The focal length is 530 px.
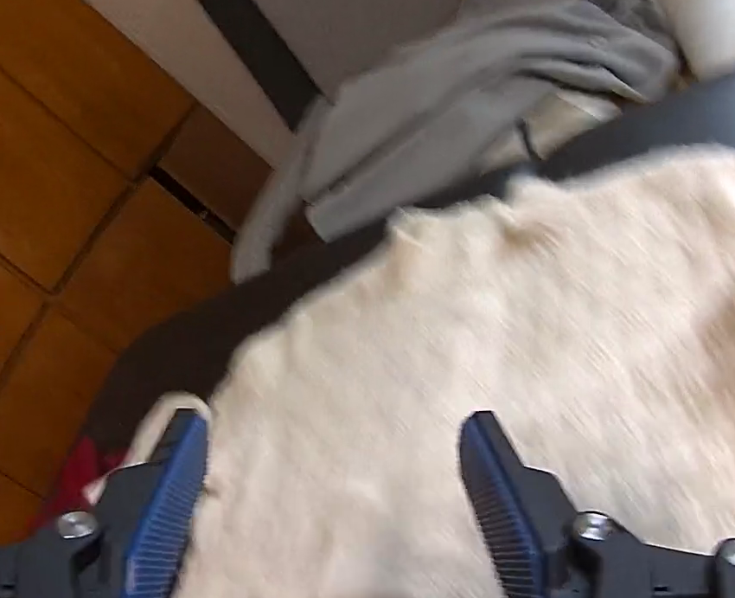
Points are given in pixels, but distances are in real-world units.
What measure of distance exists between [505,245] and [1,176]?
1.179m

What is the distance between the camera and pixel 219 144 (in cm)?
149.4

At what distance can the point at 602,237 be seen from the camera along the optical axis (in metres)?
0.279

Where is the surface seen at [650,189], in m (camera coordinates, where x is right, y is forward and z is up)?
(0.167, 0.271, 0.061)

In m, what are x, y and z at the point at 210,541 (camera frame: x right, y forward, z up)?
(-0.120, 0.372, -0.194)

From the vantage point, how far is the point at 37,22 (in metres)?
1.094

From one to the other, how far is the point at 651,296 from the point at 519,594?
19.8cm

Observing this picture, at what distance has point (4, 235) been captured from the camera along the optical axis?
3.224 ft

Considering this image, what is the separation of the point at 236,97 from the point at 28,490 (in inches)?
47.67

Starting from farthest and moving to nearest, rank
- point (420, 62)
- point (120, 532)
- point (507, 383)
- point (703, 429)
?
point (420, 62)
point (507, 383)
point (703, 429)
point (120, 532)

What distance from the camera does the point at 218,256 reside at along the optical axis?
140.2 centimetres

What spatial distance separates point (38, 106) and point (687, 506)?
4.744ft

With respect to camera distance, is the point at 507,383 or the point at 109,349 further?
the point at 109,349

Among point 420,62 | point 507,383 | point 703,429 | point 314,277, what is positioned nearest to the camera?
point 703,429

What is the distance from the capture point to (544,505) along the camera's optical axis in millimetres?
85

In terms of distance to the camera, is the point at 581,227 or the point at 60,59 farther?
the point at 60,59

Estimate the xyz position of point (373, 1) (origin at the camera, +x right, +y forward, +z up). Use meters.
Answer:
(0.018, 0.856, 0.544)

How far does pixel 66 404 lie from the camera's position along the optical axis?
101.1 centimetres

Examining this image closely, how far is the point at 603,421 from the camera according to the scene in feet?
0.677

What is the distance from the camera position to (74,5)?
3.884 feet

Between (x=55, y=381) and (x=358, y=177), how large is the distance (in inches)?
31.62

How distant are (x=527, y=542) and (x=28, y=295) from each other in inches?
47.65

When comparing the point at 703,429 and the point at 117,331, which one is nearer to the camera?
the point at 703,429
